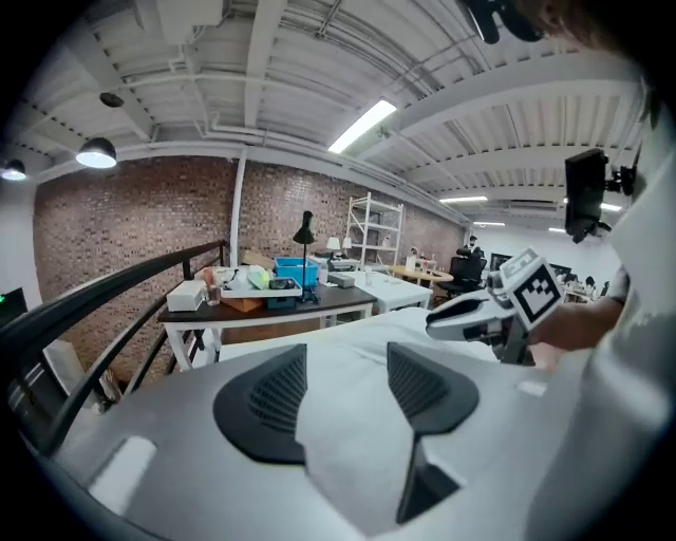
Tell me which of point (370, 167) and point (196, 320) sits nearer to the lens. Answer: point (196, 320)
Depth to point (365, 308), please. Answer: 1.009 m
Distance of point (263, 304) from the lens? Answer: 0.751 m
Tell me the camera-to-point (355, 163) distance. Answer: 2.712 m
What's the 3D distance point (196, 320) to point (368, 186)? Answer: 3.697 m
